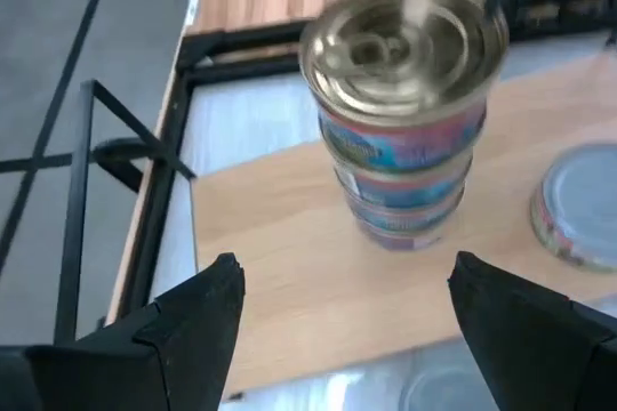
The move that takes the tool tip to the gripped tuna can at pixel (401, 57), in its own frame, is 1 inch right, 2 inches up and 3 inches forward.
The z-distance from the camera to the silver-lidded tin at pixel (601, 207) is 9 inches.
The silver-lidded tin at pixel (601, 207) is positioned to the gripper's right.
